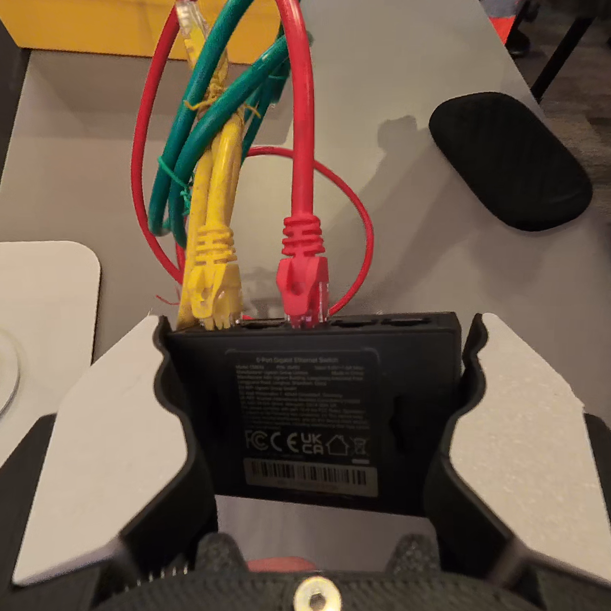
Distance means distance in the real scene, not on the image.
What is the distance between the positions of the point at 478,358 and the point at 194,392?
0.081 metres

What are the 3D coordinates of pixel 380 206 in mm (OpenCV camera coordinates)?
(75, -94, 373)

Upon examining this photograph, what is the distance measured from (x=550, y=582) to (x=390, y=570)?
23 mm

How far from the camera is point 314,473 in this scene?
0.344 feet

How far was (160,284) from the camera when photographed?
30.8 cm

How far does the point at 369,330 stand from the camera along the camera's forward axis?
0.094 m

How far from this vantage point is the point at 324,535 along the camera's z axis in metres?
0.230

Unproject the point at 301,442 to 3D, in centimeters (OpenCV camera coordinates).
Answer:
(-0.1, 3.9, 10.4)

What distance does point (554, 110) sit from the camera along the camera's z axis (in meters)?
1.824

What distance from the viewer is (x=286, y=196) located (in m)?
0.366

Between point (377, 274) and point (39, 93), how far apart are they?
367 millimetres

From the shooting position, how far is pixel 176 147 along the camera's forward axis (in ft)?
0.468

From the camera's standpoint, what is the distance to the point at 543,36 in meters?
2.129

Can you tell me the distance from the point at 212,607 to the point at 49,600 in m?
0.024

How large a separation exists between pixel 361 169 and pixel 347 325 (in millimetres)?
328

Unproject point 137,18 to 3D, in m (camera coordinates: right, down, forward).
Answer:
(-0.161, -0.276, 0.404)

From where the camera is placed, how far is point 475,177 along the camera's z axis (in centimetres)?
39.1
